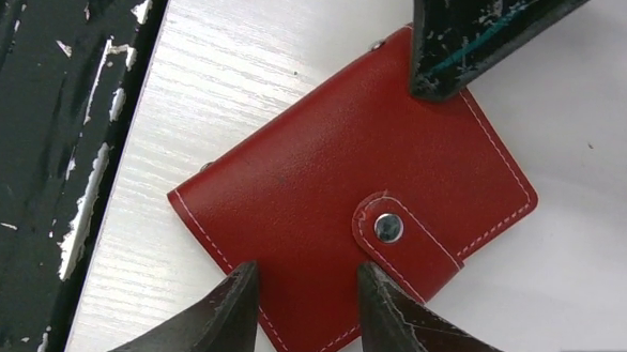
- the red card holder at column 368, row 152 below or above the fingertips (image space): above
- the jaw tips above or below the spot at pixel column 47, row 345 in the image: above
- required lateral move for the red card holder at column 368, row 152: right
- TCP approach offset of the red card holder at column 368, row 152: 3.0 centimetres
